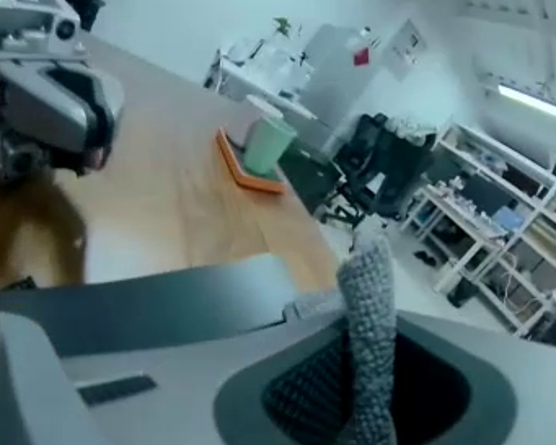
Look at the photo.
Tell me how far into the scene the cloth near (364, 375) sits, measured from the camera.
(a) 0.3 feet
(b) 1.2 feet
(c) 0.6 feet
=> (a)
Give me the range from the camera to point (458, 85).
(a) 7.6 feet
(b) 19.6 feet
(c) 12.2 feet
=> (a)
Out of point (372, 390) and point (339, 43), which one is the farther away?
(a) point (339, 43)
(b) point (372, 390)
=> (a)
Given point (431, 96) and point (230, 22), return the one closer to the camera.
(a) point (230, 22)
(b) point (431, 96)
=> (a)
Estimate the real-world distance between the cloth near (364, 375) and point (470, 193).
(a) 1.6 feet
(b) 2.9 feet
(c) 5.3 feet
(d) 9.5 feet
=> (d)
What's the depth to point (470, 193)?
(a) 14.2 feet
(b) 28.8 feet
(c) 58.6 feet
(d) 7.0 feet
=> (d)
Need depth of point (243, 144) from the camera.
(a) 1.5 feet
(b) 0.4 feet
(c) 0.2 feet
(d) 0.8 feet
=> (a)
